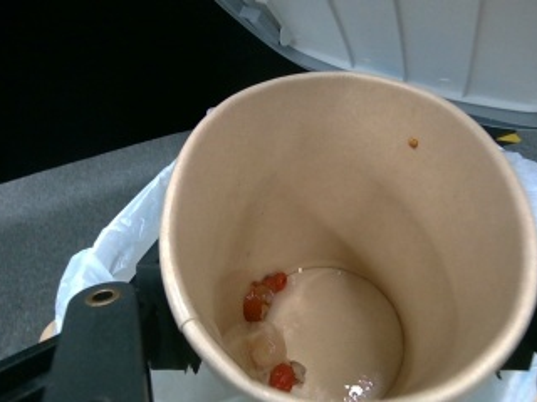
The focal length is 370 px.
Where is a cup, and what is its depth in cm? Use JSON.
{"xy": [343, 180], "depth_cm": 13.6}
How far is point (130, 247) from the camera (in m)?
0.182
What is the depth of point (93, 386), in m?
0.049
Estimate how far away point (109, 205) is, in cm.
132.4
